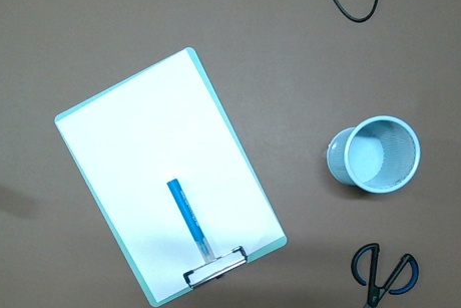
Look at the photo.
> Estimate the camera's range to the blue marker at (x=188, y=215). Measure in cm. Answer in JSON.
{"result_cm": 54.3}
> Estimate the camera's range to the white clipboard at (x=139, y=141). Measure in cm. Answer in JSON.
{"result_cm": 55.0}
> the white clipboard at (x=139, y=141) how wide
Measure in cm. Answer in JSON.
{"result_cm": 22.2}
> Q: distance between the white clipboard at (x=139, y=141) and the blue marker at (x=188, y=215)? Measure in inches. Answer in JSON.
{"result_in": 4.9}
